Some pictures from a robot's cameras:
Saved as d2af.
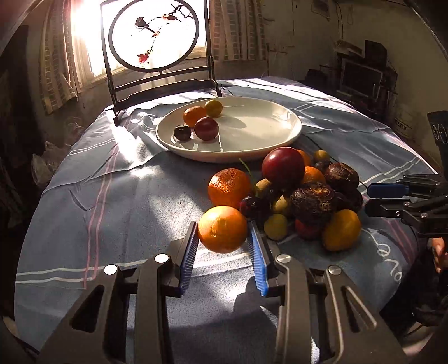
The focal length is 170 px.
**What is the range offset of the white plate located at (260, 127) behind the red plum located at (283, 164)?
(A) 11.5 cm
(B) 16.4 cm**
B

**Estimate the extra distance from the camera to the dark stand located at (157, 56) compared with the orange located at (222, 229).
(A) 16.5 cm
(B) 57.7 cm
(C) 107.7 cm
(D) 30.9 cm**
D

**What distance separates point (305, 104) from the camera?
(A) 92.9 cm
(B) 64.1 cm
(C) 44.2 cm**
C

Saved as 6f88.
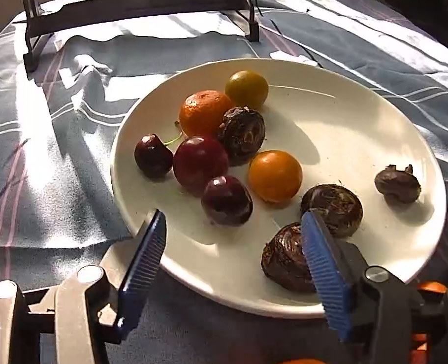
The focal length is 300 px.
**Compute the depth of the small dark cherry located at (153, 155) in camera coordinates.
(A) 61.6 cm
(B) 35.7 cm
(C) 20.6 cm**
C

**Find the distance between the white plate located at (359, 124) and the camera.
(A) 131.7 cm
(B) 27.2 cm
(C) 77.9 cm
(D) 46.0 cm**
B

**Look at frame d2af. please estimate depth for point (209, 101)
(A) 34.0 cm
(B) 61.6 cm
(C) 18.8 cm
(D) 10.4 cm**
A

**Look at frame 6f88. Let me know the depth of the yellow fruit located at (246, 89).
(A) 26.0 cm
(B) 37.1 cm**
A

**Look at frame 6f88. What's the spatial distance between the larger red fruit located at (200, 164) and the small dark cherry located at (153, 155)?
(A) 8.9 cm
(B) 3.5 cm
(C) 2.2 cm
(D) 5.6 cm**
B

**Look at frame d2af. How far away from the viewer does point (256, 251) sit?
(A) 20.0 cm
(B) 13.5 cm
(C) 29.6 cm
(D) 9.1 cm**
D

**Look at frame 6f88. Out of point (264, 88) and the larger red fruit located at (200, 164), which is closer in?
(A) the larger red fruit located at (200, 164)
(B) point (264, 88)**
A

